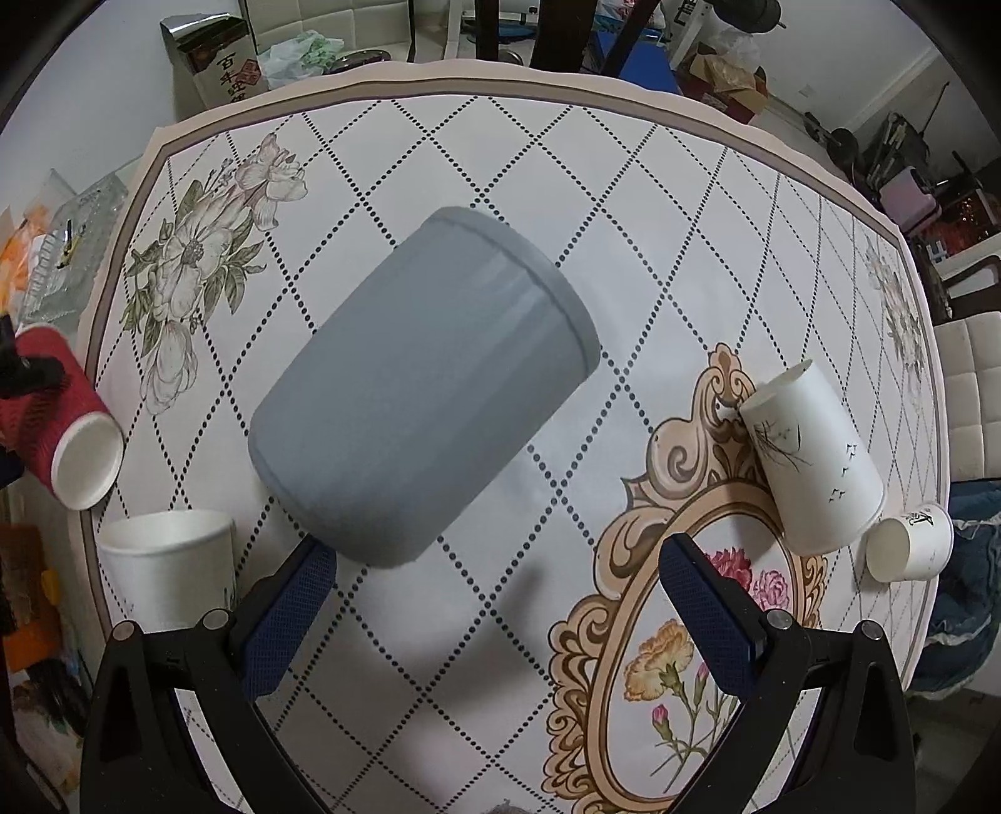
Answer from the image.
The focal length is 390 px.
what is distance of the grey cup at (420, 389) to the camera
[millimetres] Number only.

99

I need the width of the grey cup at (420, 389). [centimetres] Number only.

7.2

